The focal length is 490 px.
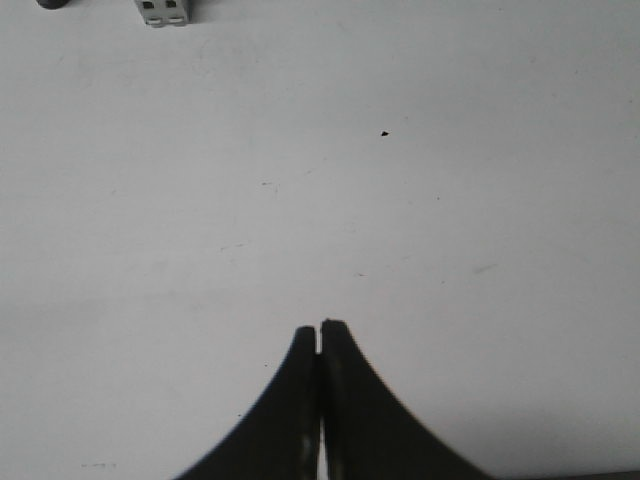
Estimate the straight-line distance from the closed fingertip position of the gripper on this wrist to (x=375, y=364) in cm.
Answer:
20.6

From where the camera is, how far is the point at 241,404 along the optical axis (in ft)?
1.000

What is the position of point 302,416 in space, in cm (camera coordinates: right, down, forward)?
(-0.2, 2.9, 7.7)

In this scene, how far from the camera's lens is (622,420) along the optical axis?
0.983ft

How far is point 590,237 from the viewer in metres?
0.340

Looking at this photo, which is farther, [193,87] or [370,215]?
[193,87]

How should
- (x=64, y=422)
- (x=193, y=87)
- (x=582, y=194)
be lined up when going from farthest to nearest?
1. (x=193, y=87)
2. (x=582, y=194)
3. (x=64, y=422)

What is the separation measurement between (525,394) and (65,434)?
28.1 cm

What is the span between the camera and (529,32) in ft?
1.317

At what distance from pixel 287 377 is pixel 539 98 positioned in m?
0.363

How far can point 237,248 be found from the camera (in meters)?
0.340

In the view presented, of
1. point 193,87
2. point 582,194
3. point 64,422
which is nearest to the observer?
point 64,422

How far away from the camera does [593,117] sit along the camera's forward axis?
374 mm

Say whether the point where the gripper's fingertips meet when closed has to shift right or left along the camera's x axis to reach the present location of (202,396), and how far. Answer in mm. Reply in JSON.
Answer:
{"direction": "left", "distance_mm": 74}

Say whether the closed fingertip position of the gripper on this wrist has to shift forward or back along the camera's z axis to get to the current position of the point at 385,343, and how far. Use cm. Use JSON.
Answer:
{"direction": "forward", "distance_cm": 20.0}

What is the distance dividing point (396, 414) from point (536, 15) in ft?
1.390

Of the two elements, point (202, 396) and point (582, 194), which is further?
point (582, 194)

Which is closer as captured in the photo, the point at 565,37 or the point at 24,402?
the point at 24,402

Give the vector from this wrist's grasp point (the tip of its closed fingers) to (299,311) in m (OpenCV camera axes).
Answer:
(-0.014, 0.023, 0.208)

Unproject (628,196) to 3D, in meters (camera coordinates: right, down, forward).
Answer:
(0.220, -0.023, 0.350)

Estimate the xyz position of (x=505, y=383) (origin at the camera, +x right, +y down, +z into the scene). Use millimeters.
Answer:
(117, 96, 307)

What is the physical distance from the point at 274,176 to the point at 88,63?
18.0 centimetres

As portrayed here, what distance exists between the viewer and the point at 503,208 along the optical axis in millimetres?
348

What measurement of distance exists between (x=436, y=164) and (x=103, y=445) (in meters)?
0.285

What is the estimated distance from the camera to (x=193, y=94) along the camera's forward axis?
38.3cm

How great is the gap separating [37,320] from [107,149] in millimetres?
129

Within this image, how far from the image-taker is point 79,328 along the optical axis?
322 millimetres
